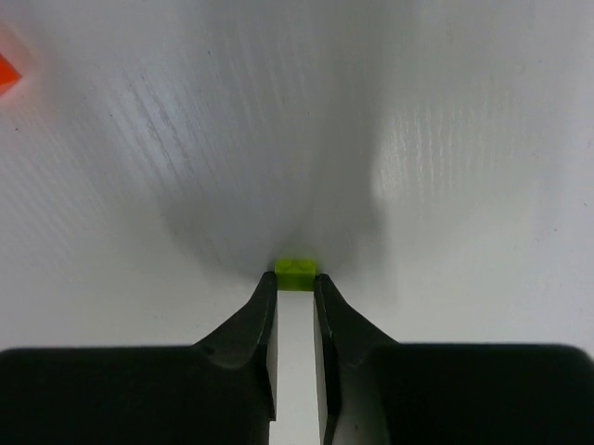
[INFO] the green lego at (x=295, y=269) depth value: 0.14 meters
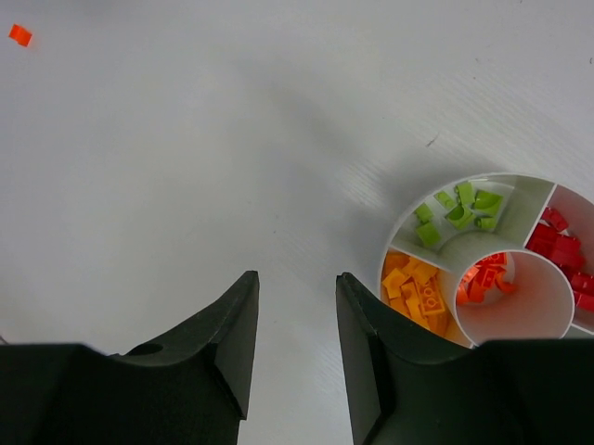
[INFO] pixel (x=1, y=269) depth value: 0.44 meters
